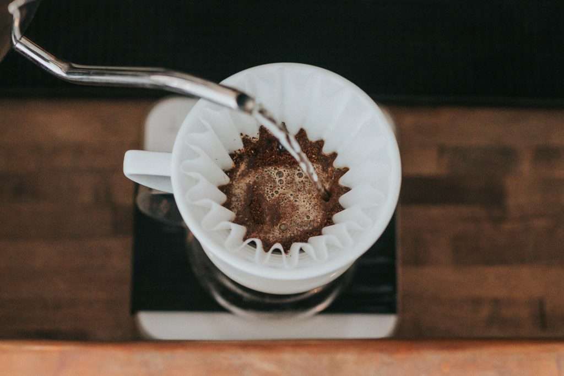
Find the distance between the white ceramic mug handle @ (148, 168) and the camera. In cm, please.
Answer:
35.7 centimeters
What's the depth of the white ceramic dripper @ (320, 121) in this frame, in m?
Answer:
0.390 meters
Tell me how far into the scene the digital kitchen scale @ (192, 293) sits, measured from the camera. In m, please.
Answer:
0.478 meters
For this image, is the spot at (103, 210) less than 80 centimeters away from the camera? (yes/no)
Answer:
Yes
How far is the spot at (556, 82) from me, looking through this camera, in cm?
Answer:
54.5 centimeters
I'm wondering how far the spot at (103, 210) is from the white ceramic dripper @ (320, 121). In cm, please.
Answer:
21.5 centimeters
